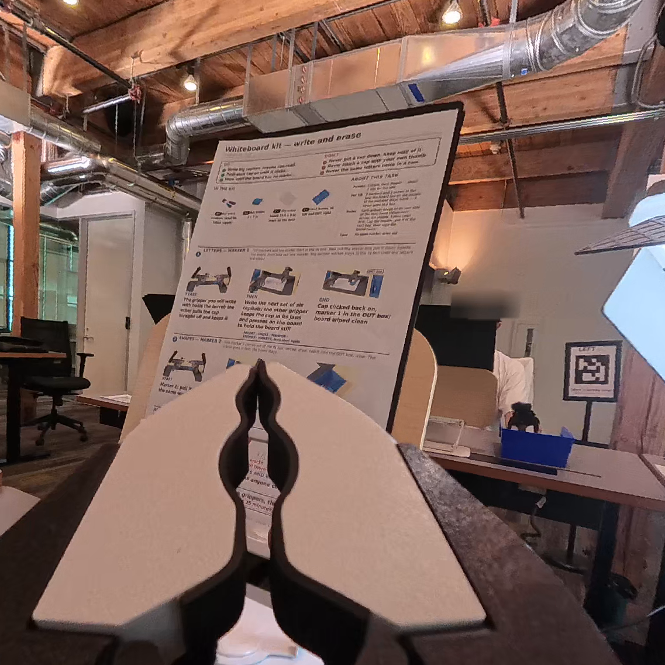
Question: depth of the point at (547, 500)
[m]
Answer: 1.485 m.

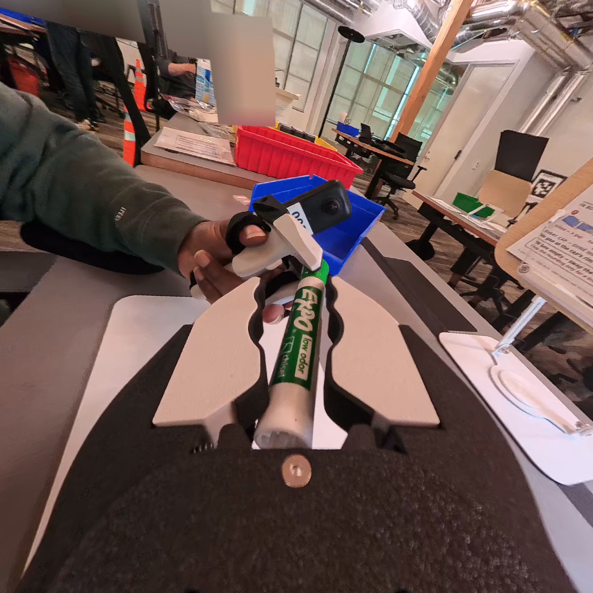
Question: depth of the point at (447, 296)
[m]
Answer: 0.586 m.

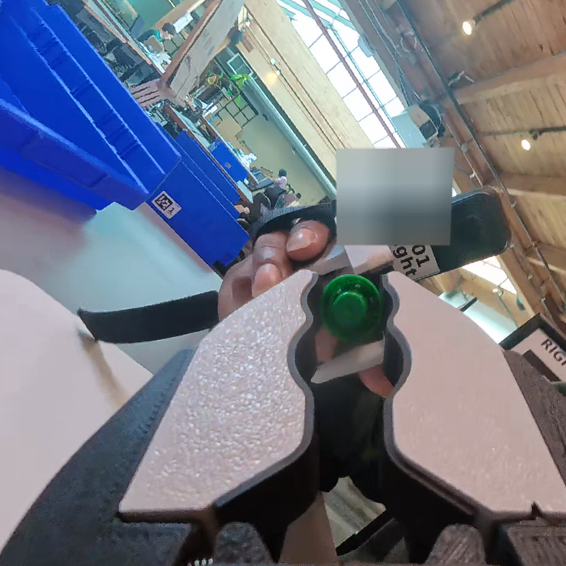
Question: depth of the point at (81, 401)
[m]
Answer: 0.250 m.

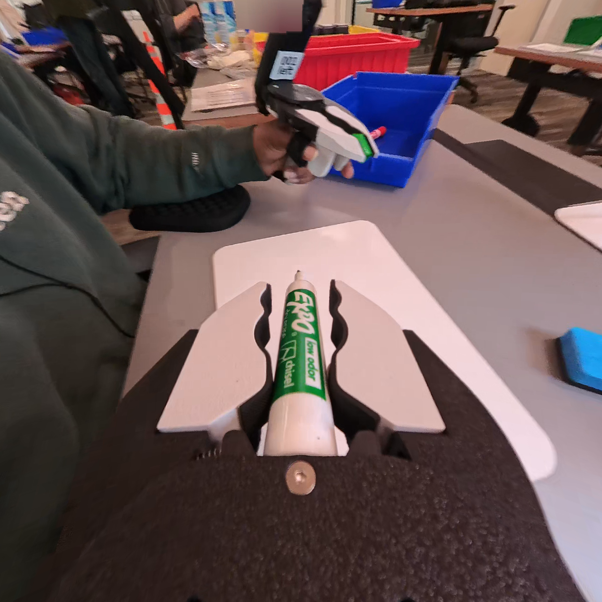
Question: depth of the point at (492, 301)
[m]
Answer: 0.269 m.

